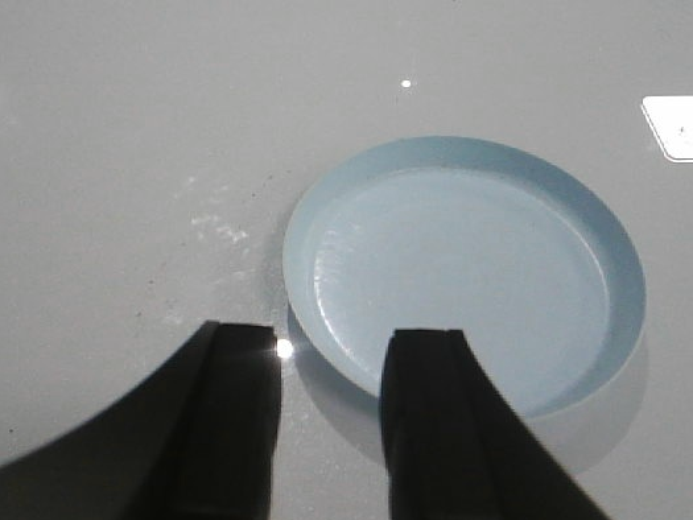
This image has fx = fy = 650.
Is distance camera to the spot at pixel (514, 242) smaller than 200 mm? no
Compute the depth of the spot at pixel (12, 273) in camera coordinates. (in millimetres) The spot at pixel (12, 273) sits about 359 mm away.
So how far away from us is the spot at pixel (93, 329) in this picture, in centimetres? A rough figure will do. Depth: 34 cm.
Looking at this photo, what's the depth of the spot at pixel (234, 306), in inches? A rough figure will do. 14 in or so.
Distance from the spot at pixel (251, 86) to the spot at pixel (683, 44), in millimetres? 334 mm or so.
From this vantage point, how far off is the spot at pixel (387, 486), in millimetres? It's about 286 mm away.
